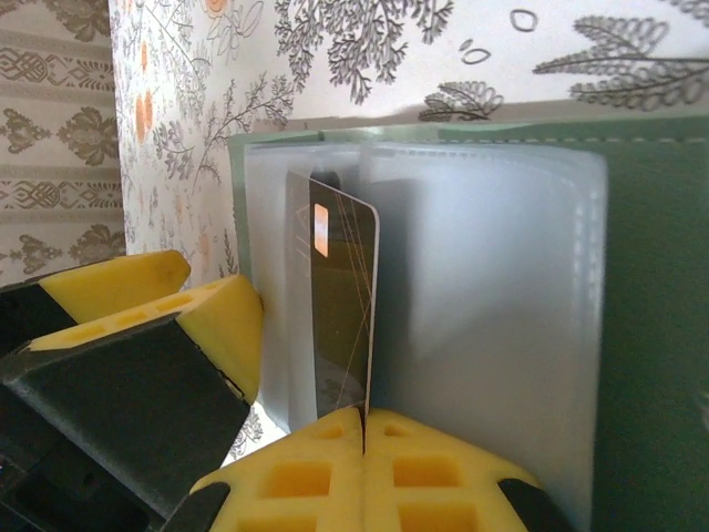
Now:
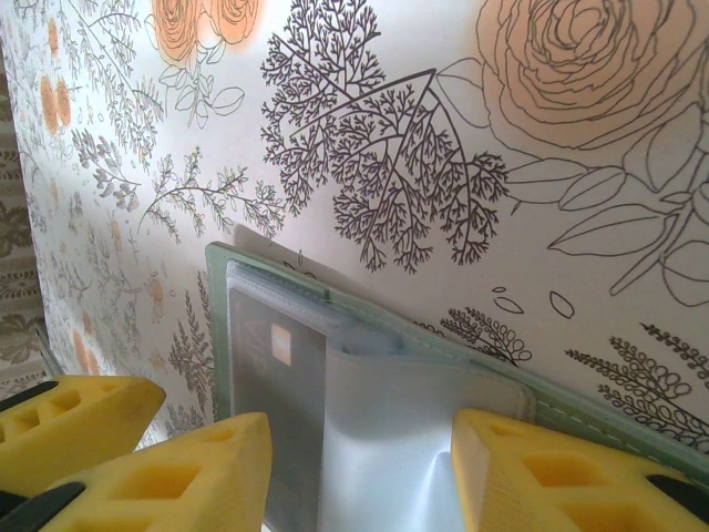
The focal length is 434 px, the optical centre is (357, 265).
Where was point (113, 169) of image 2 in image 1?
[177, 145]
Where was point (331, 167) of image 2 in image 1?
[325, 22]
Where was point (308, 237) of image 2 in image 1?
[311, 105]
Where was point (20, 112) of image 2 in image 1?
[123, 139]
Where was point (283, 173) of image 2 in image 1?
[291, 56]
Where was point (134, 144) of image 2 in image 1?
[191, 111]
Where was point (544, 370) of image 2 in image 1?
[515, 107]
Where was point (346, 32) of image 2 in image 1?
out of view
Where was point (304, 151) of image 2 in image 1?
[305, 23]
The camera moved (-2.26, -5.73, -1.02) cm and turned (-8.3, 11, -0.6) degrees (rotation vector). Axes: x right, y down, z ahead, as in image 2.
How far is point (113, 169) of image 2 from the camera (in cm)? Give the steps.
In image 1: (177, 145)
Lens distortion: small
Without the rotation = (177, 145) rotated by (8.3, -11, 0.6) degrees = (57, 53)
Disparity in y = 53 - 169 = -116 px
Pixels from centre = 53 - 265 = -212 px
Depth = (focal length * move down - pixels from centre * move ahead) / disparity = (434 * (-5.73) - (-212) * (-1.02)) / (-116) = (-2486.82 - 216.24) / (-116) = -2703.06 / (-116) = 23.3 cm
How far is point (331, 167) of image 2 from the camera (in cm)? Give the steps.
In image 1: (325, 22)
Lens distortion: small
Without the rotation = (325, 22) rotated by (8.3, -11, 0.6) degrees = (234, -80)
Disparity in y = -80 - 167 = -247 px
Pixels from centre = -80 - 265 = -345 px
Depth = (focal length * move down - pixels from centre * move ahead) / disparity = (434 * (-5.73) - (-345) * (-1.02)) / (-247) = (-2486.82 - 351.9) / (-247) = -2838.72 / (-247) = 11.5 cm
